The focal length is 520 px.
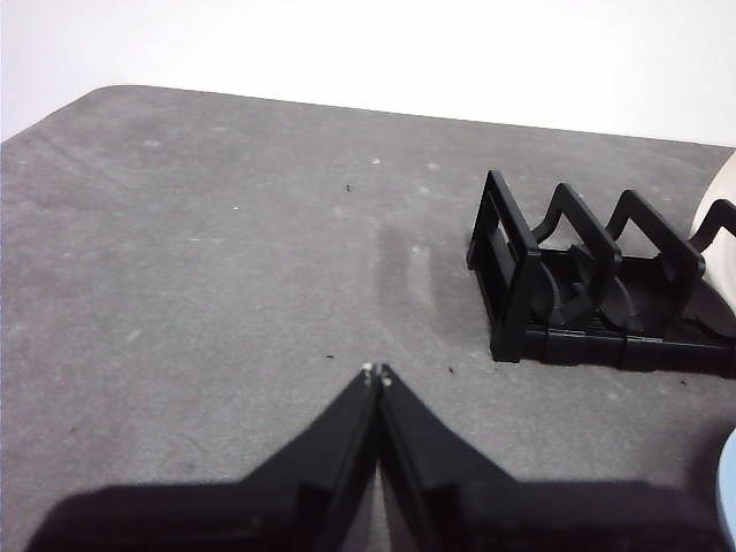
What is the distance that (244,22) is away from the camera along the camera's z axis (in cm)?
67.5

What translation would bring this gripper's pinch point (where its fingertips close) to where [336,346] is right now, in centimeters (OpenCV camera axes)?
(-2.4, 1.5, 17.8)

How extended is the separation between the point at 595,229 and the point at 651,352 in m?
0.083

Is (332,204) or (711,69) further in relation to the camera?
(711,69)

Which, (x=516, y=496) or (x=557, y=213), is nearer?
(x=516, y=496)

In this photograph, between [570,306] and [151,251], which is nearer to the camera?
[570,306]

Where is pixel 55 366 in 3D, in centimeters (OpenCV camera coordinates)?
(-16.7, 4.7, 27.4)

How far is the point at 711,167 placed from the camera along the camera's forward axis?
2.228 feet

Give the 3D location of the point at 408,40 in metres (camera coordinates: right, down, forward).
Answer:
(0.043, -0.314, 0.697)

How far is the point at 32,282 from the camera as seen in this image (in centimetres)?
32.8

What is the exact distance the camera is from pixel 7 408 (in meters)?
0.248

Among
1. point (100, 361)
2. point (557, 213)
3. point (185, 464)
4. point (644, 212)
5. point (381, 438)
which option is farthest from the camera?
point (557, 213)

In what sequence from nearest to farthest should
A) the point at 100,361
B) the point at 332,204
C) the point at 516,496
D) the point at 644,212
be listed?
the point at 516,496 → the point at 100,361 → the point at 644,212 → the point at 332,204

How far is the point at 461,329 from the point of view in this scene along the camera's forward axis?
0.339m

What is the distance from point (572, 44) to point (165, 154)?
53.9cm

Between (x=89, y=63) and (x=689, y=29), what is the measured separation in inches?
31.14

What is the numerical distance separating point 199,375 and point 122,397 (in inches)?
1.47

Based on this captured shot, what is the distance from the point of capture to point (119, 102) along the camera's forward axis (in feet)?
2.097

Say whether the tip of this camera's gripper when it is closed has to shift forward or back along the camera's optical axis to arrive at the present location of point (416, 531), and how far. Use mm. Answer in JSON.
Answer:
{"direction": "back", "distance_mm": 53}

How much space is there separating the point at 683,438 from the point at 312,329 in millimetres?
216

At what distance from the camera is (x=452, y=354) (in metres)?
0.318

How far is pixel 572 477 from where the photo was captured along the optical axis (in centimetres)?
25.4

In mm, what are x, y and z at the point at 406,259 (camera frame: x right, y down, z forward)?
(23, -14, 404)

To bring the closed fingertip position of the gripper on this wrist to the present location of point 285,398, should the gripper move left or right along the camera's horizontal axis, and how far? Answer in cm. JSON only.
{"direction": "left", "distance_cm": 4.7}

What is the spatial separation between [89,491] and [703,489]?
0.283 metres

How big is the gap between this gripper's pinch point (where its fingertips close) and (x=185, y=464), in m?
0.144

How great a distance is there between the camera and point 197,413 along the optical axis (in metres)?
0.258
